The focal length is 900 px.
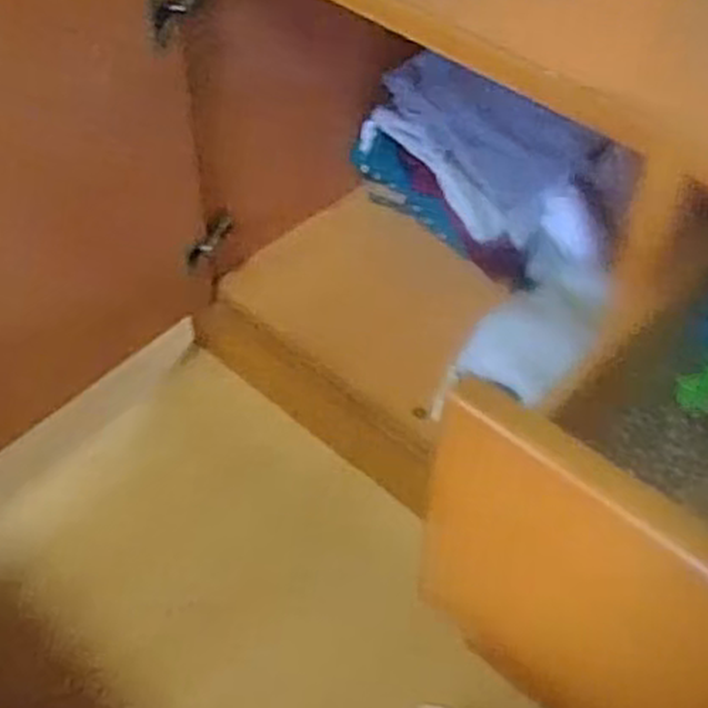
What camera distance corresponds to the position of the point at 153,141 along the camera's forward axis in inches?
41.13

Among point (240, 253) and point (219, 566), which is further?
point (240, 253)

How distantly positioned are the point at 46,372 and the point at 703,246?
2.449 feet

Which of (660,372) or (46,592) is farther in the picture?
(46,592)

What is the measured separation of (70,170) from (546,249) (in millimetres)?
588

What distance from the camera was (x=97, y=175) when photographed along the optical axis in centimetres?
102.7

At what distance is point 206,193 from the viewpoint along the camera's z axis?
1136 mm

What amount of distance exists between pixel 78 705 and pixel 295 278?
1.896 ft

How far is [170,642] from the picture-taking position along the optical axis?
3.482 feet

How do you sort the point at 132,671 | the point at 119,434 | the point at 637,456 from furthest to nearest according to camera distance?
the point at 119,434 > the point at 132,671 > the point at 637,456

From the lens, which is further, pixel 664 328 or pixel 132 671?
pixel 132 671

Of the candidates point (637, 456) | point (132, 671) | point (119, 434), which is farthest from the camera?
point (119, 434)

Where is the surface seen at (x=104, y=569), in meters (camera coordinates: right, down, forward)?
(-0.289, 0.250, 1.092)

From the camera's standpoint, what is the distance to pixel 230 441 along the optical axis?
3.876 ft

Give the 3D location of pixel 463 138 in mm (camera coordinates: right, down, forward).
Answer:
(139, -274, 1127)

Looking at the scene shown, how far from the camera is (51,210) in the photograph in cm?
101.3

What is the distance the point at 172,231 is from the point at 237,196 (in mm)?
107

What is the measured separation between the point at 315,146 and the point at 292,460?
1.363 feet

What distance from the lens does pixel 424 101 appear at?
3.740 feet

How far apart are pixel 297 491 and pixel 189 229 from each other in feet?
1.15

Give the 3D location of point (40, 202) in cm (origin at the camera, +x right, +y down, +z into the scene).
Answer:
(-33.6, -16.5, 99.8)

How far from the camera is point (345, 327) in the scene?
49.76 inches

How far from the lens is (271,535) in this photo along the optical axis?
111.5 cm
